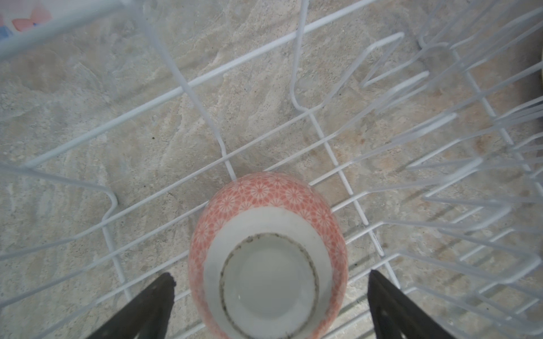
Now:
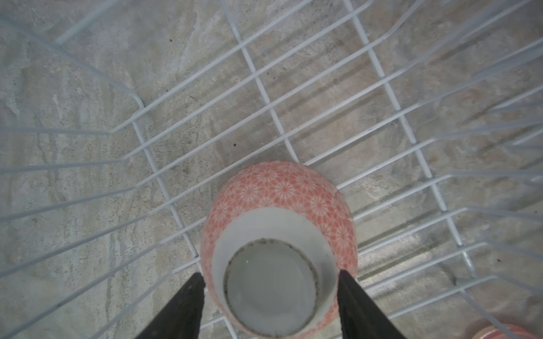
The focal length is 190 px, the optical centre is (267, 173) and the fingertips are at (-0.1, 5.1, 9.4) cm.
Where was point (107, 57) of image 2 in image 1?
[81, 149]
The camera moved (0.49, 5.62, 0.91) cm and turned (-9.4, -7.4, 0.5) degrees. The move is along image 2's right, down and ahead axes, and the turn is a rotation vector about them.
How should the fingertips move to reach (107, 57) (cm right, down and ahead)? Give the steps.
Same point in image 1: (81, 149)
Lens distortion: small, but non-square pixels can throw off triangulation
Depth by eye: about 18.8 cm
Right of the camera: about -15.8 cm
Down from the camera: about -10.8 cm
Offset = (right, down, depth) - fingertips = (-15.8, -10.8, 18.8) - (-0.1, 5.1, 9.4) = (-15.7, -15.9, 9.4) cm
Would closing now pinch that exact spot? no
